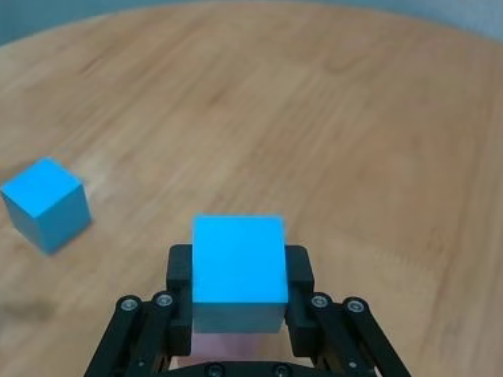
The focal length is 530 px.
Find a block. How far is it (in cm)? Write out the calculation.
Pixel: (45, 198)
Edge pixels: (25, 171), (71, 237)
Size in the image = sqrt((71 - 25)^2 + (237 - 171)^2) = 80 px
True size ≈ 4.2 cm
Distance = focal length * true size / size in the image = 530 * 4.2 / 80 = 27.8 cm
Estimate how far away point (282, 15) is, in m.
0.449
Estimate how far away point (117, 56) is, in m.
0.403
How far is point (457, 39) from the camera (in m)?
0.417
